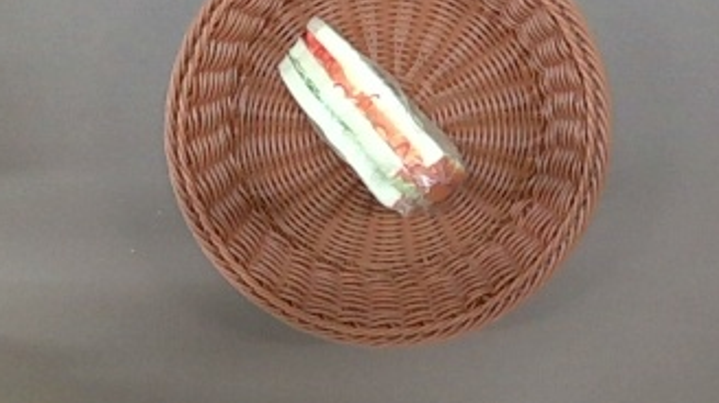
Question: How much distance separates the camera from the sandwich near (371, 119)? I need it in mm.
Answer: Around 511 mm

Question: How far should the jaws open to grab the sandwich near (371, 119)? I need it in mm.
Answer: Around 50 mm

